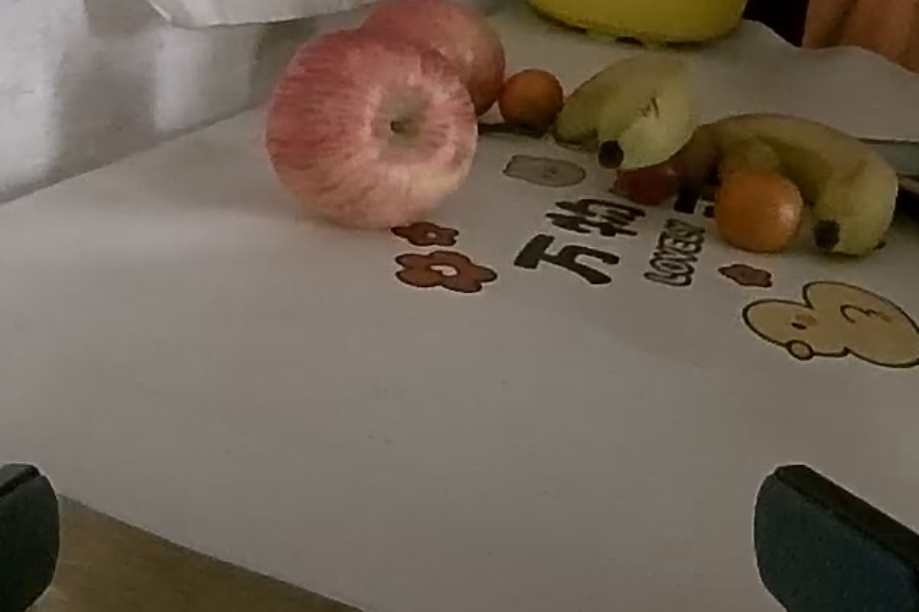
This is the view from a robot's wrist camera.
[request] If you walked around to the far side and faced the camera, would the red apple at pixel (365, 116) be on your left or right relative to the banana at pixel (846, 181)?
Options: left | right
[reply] right
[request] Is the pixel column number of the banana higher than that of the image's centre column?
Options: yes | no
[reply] yes
